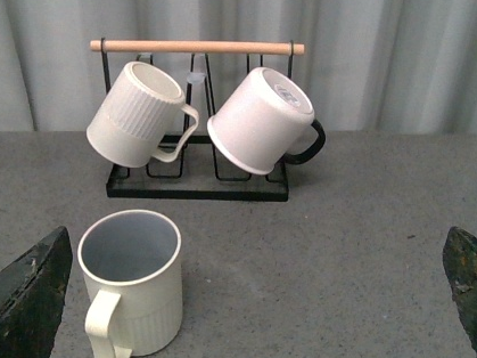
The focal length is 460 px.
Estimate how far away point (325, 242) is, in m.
0.499
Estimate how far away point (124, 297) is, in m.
0.332
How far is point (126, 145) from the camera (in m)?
0.501
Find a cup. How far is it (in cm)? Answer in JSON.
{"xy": [130, 289], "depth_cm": 32.8}
